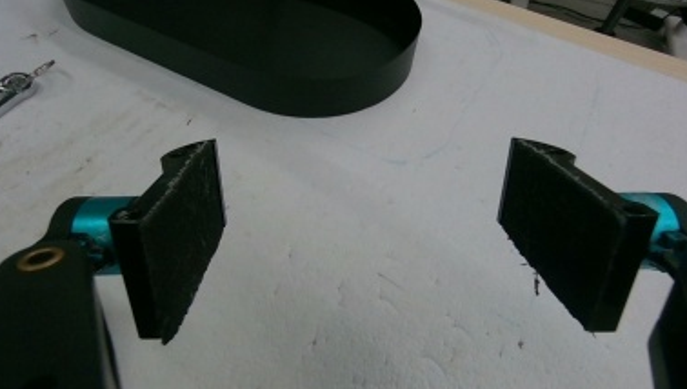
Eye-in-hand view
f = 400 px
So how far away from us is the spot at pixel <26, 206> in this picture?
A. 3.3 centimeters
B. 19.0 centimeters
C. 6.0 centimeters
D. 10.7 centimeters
B

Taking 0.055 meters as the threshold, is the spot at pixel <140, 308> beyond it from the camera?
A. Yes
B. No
A

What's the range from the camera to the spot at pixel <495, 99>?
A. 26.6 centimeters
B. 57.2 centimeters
A

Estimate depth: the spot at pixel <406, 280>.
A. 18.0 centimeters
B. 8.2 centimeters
A

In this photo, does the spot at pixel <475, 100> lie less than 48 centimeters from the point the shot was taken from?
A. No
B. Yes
B

